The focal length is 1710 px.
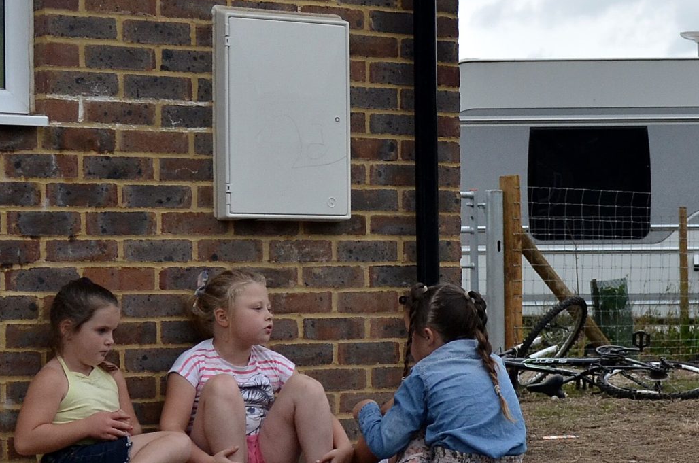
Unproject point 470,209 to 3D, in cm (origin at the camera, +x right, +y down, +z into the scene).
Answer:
(89, -16, 1250)

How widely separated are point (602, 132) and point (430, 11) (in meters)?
8.80

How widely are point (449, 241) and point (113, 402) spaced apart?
1641mm

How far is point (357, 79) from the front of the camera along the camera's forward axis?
691 centimetres

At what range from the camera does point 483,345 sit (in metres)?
6.08

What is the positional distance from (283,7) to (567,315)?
5.80 metres

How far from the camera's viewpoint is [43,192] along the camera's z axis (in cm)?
634

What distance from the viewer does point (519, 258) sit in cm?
1253

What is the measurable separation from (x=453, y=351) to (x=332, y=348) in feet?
3.08

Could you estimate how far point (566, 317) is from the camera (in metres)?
12.1

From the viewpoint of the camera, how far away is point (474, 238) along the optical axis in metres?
12.4

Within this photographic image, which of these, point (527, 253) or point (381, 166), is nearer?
point (381, 166)

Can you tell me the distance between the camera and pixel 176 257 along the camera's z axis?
6.59 metres

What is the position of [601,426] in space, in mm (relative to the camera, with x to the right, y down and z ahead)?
(1463, 1135, 9882)

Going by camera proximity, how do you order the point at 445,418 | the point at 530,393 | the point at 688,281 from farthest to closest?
the point at 688,281 > the point at 530,393 > the point at 445,418

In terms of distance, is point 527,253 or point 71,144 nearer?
point 71,144

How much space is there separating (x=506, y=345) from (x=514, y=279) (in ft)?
1.81

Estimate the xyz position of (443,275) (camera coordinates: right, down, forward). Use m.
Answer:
(0.40, 0.18, 7.20)

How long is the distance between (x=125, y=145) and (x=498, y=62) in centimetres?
923

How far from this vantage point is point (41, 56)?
6.38 m

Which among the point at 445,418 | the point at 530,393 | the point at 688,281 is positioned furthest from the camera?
the point at 688,281

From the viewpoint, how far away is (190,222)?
6616 millimetres
